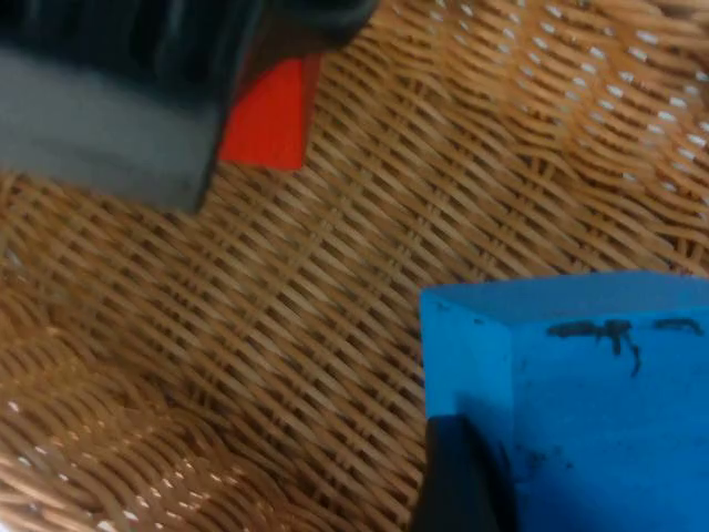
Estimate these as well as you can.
Input: Find the red cube. Give the pixel, then the depth in cm.
Output: <271, 112>, 16.2 cm
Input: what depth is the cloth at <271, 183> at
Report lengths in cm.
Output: not in frame
Input: Give me the direct distance from the surface at <409, 326> to the basket floor at <332, 277>. Report lengths in cm.
Output: 2.9 cm
Input: Compute the depth of the blue cube at <588, 398> in camera coordinates. Report lengths in cm.
Output: 9.6 cm
Input: what depth is the surface at <444, 121> at
Report lengths in cm.
Output: 22.3 cm
Input: Say the depth of the surface at <677, 204>. Report lengths in cm.
Output: 20.0 cm
